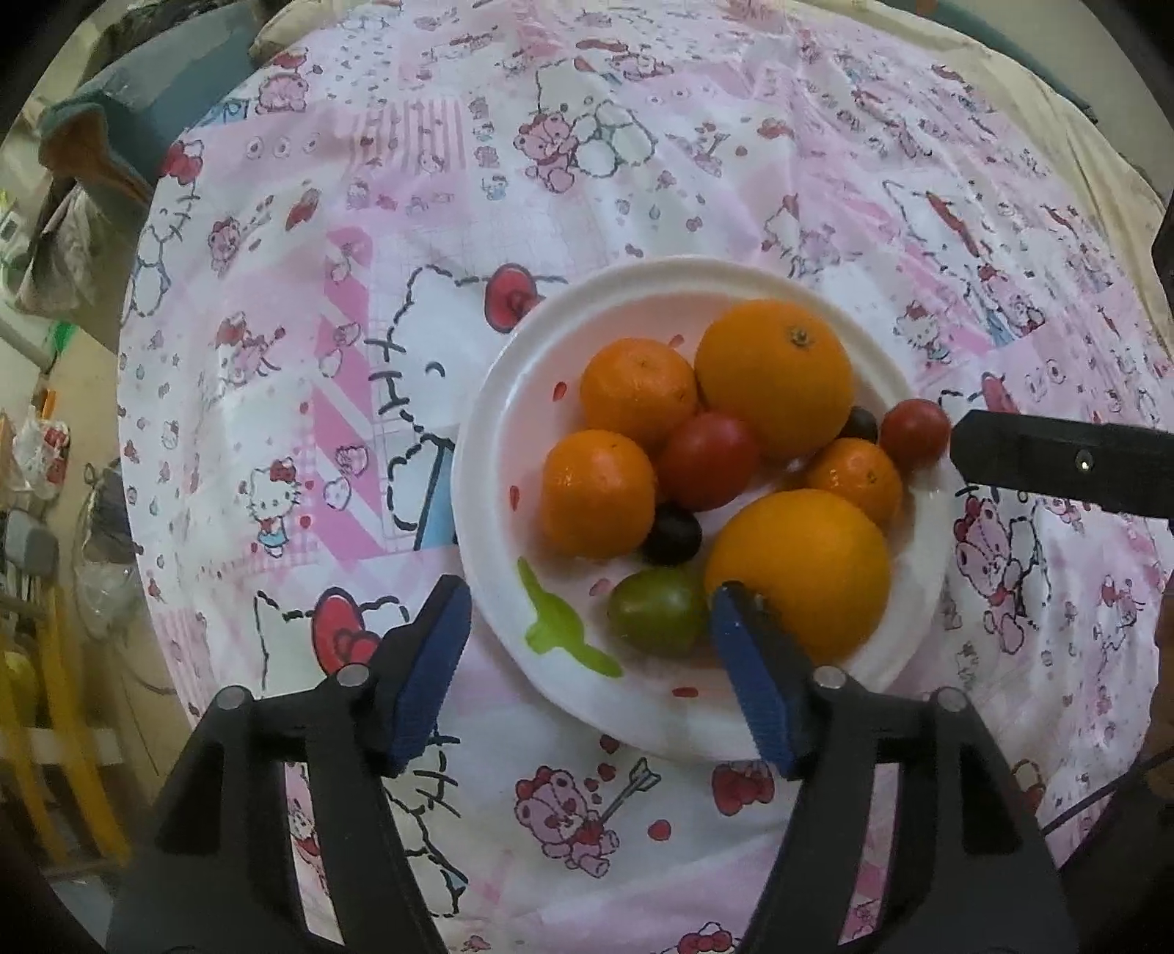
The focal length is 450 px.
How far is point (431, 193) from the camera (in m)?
0.213
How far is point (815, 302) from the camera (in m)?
0.180
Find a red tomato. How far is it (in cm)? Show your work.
Location: (706, 461)
Endpoints: (683, 506), (733, 417)
Span in pixels = √((733 - 683)² + (506 - 417)²) = 102 px
Actual span ≈ 3.4 cm
Depth = focal length · actual span / span in pixels = 450 · 3.4 / 102 = 15.0 cm
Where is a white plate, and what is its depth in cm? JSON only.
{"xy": [670, 299], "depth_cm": 18.5}
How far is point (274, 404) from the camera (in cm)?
15.6
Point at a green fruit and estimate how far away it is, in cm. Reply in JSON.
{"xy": [658, 610], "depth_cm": 13.9}
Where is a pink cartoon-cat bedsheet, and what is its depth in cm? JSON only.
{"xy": [352, 233], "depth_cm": 18.8}
